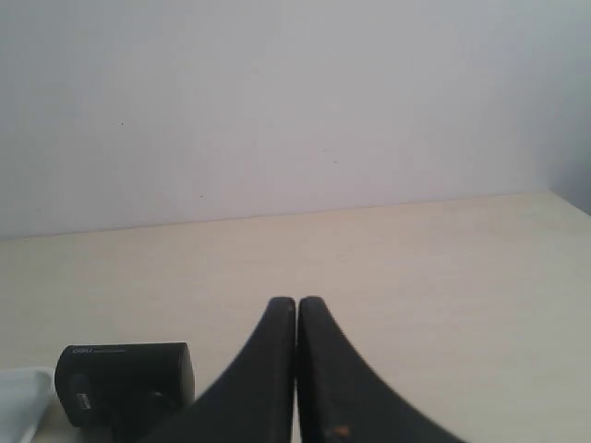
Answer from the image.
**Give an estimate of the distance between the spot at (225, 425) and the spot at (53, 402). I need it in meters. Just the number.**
0.409

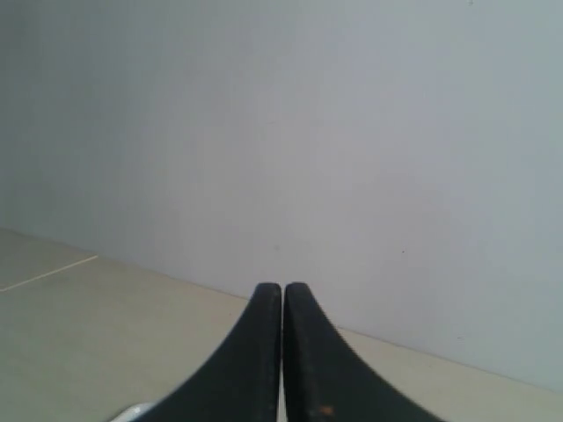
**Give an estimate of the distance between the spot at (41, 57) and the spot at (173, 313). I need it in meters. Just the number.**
0.644

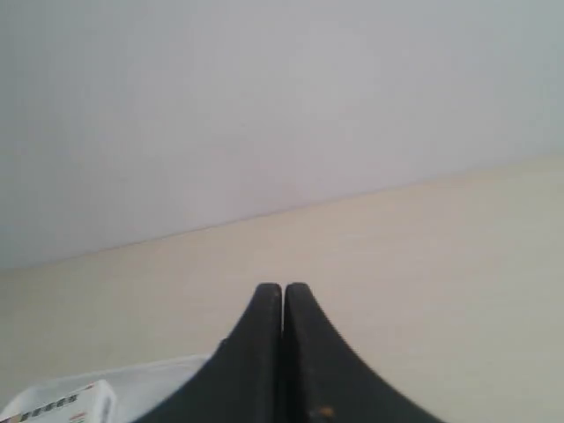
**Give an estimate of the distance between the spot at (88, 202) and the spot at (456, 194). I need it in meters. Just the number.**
0.610

